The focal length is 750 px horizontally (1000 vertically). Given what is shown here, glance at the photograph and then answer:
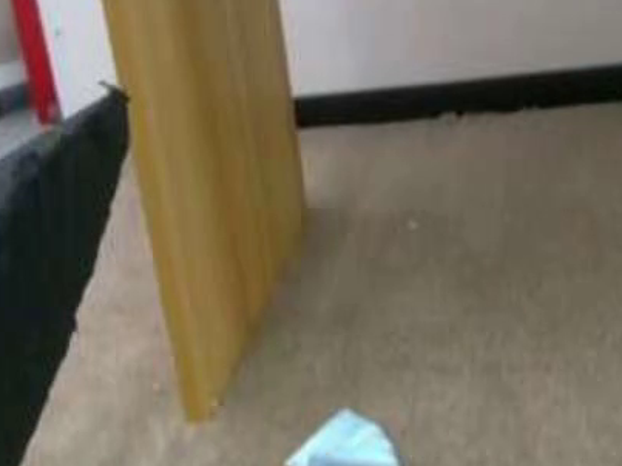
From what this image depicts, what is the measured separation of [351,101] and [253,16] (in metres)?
0.434

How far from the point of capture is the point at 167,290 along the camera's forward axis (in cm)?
82.1

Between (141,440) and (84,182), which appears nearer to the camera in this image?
(84,182)

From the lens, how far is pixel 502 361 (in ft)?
2.772

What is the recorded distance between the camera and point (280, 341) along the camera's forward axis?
0.960 m

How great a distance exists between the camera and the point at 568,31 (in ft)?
4.107

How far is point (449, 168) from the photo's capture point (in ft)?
3.969

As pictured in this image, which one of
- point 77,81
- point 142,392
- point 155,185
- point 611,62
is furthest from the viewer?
point 77,81

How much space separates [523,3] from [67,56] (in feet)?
2.985

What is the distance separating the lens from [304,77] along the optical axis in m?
1.421

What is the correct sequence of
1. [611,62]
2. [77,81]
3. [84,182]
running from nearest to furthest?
[84,182], [611,62], [77,81]

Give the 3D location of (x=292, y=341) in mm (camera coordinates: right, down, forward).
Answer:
(-21, 99, 955)

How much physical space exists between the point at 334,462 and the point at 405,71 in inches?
28.41

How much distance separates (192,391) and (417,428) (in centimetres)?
25.2

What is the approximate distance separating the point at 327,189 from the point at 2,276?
45.06 inches

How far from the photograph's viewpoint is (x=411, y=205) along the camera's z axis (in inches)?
45.17

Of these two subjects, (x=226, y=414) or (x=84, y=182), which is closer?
(x=84, y=182)

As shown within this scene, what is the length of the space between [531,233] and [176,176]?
49.6 centimetres

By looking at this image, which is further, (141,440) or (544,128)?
(544,128)

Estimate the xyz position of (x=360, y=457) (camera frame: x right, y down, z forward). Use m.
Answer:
(0.051, 0.165, 0.767)

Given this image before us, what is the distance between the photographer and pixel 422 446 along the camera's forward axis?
2.553 feet

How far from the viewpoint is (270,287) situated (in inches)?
41.06

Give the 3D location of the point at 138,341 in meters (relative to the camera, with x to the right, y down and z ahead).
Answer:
(-0.222, 0.103, 1.019)
